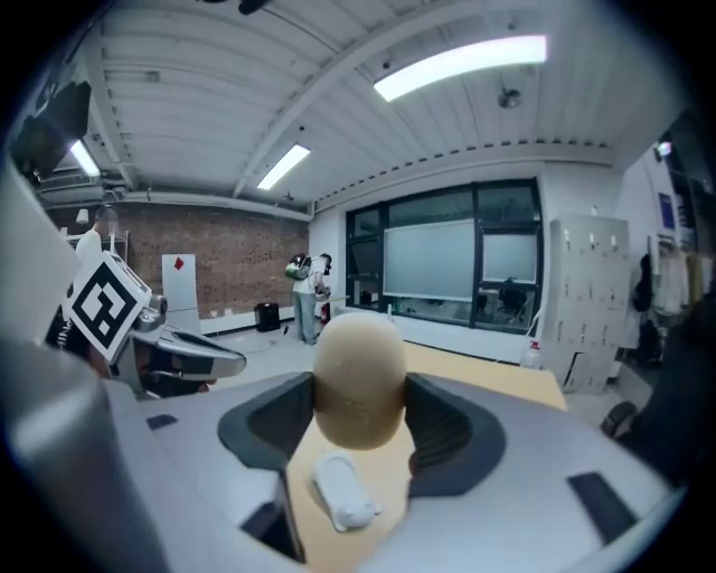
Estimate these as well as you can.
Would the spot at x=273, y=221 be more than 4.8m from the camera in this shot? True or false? false
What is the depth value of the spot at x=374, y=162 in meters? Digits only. 1.38
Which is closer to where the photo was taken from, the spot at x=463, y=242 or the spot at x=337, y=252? spot at x=463, y=242
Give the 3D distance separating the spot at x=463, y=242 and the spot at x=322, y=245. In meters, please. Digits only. 1.83
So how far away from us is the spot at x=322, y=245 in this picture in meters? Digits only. 2.35
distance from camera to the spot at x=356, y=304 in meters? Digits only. 2.46
